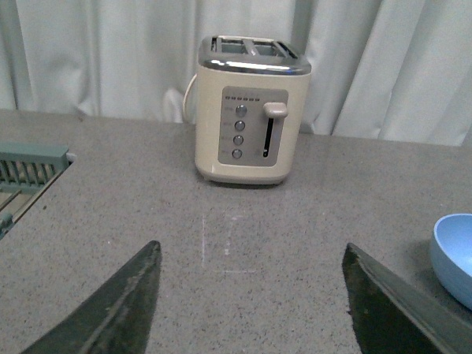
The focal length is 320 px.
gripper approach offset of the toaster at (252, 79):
332 millimetres.
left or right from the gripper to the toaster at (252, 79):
Right.
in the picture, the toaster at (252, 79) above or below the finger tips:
Above.
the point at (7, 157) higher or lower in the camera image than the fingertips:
Higher.
